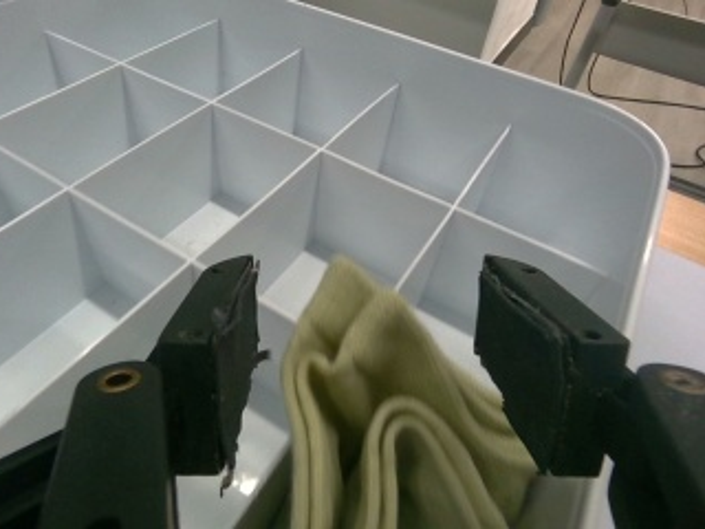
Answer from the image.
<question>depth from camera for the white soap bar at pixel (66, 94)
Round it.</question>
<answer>I'd need a view that shows the white soap bar, and this one doesn't.</answer>
<question>Calculate the distance from the surface at (613, 49) to the surface at (424, 80). Round it.</question>
<answer>~1.38 m</answer>
<question>Please tell me the depth of the tray at pixel (567, 142) as seen from the camera. Round it.</question>
<answer>The camera is 0.22 m from the tray at pixel (567, 142).</answer>
<question>distance from camera to the surface at (653, 20)? Round it.</question>
<answer>It's roughly 1.27 m from the lens.</answer>
